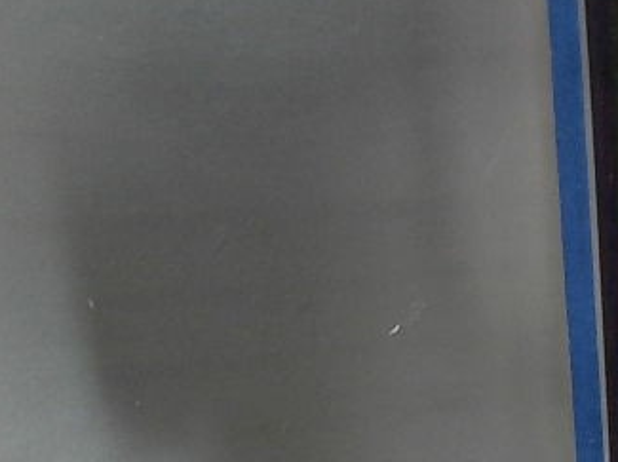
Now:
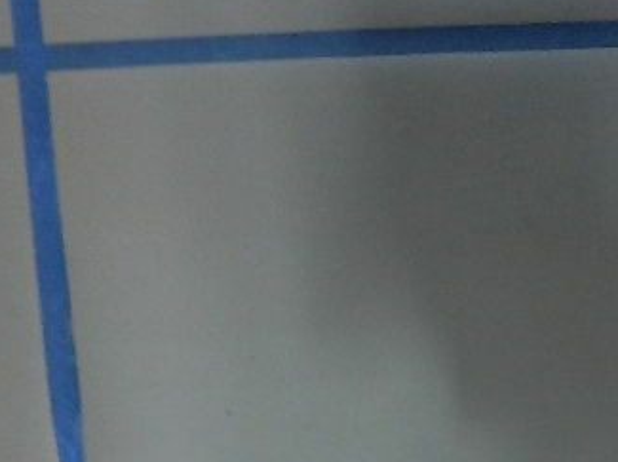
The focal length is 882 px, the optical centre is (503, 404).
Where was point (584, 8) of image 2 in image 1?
out of view
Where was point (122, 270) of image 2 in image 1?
out of view
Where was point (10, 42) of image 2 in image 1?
out of view
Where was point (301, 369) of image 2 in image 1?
out of view
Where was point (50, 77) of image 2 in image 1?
out of view
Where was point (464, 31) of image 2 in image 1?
out of view
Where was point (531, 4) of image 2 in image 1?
out of view
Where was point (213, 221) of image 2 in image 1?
out of view
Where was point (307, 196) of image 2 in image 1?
out of view
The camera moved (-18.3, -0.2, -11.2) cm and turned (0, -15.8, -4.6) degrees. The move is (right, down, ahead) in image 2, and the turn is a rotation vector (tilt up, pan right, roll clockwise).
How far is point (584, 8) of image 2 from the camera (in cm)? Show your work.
Same point in image 1: out of view, so can't triangulate
Depth by eye: about 33.5 cm
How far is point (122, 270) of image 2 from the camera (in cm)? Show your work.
Same point in image 1: out of view, so can't triangulate
Depth by eye: about 34.2 cm
